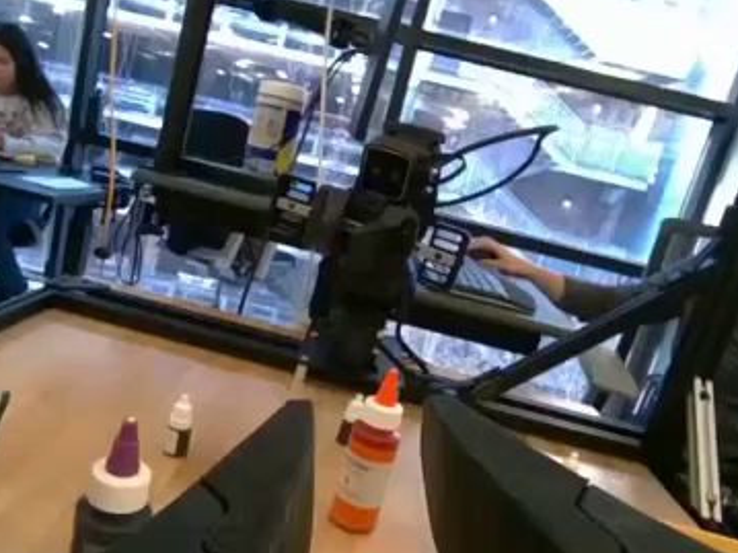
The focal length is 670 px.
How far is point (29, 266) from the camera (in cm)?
285.4
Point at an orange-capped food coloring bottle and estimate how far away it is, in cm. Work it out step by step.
Location: (375, 436)
Endpoints: (349, 529), (394, 370)
Size in pixels = √((394 − 349)² + (529 − 370)²) = 165 px
True size ≈ 12.0 cm
Distance = focal length × true size ÷ size in pixels = 670 × 12.0 ÷ 165 = 48.7 cm
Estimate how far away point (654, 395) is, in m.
0.763
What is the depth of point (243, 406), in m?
0.659
